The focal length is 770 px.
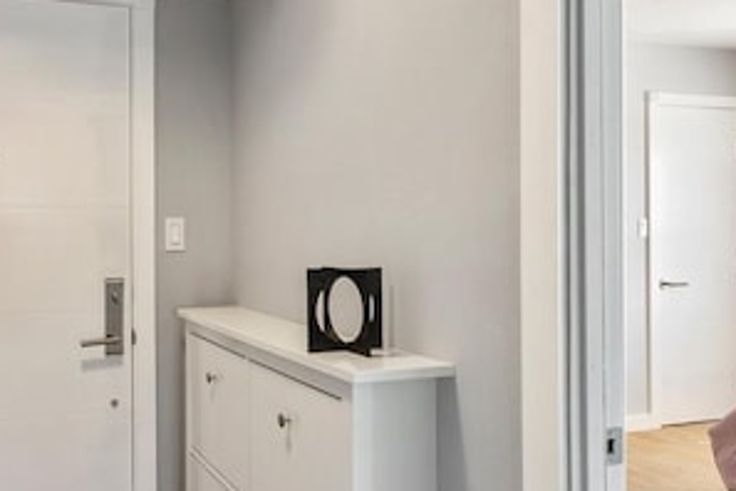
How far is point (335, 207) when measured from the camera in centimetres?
209

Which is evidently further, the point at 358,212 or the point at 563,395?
the point at 358,212

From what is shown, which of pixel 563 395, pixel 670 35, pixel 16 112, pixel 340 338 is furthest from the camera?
pixel 670 35

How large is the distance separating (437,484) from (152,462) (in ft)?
4.48

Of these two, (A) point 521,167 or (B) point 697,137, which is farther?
(B) point 697,137

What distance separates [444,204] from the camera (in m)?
1.66

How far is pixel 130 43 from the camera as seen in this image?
2642mm

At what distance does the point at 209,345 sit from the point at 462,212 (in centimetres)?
104

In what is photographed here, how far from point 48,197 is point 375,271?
1.35 meters

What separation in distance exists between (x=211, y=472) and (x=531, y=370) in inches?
50.1

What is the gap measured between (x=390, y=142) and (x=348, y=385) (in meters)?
0.62

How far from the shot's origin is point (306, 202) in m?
2.26

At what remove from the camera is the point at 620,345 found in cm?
140

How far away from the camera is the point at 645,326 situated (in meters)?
5.32

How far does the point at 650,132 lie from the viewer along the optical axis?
537 cm

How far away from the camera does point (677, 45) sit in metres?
5.54

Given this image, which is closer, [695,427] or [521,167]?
[521,167]

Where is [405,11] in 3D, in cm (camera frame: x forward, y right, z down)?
(180, 7, -52)

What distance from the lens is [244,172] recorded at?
8.90ft

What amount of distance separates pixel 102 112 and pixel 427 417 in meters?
1.63

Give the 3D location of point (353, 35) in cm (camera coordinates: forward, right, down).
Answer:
(202, -5, -53)

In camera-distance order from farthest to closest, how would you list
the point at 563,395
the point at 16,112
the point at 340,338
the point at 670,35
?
the point at 670,35 → the point at 16,112 → the point at 340,338 → the point at 563,395

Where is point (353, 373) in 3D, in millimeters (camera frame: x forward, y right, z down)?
(1504, -36, 249)
